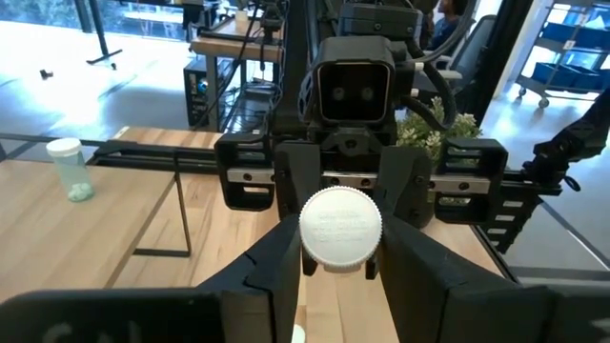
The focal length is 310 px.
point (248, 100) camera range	2.772 m
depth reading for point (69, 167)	0.301 m
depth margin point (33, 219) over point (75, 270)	0.039 m
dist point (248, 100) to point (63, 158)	2.580 m
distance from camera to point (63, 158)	0.294 m
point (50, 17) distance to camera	3.592 m
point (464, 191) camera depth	0.197 m
